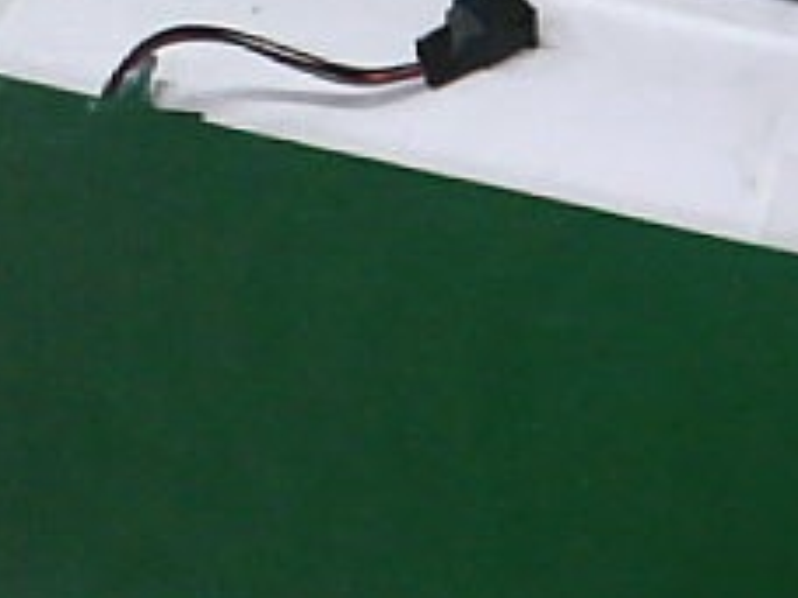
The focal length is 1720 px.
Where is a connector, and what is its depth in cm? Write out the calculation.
Location: (484, 29)
Edges: (419, 56), (531, 6)
Size in pixels = sqrt((531 - 419)^2 + (56 - 6)^2) = 123 px
True size: about 3.9 cm
Depth = focal length * true size / size in pixels = 1720 * 3.9 / 123 = 54.5 cm
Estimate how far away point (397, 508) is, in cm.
36.4
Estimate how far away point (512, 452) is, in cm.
37.3
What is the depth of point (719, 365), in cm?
38.8
